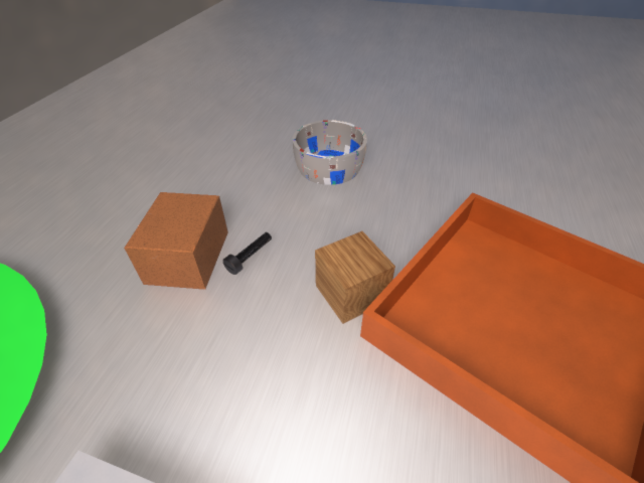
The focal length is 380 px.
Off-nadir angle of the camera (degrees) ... 45
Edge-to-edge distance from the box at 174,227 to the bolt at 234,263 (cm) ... 0.8
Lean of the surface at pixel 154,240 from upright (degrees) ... 90
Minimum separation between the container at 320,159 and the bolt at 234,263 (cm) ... 8.6
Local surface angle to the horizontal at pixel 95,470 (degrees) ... 0
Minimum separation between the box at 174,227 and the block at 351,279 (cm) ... 8.0
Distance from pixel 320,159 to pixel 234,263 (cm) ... 12.8
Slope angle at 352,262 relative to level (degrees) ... 0
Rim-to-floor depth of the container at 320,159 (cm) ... 3.0
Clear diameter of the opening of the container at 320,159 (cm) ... 6.5
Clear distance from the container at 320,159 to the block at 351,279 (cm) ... 10.2
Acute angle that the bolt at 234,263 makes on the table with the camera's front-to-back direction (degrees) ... 38
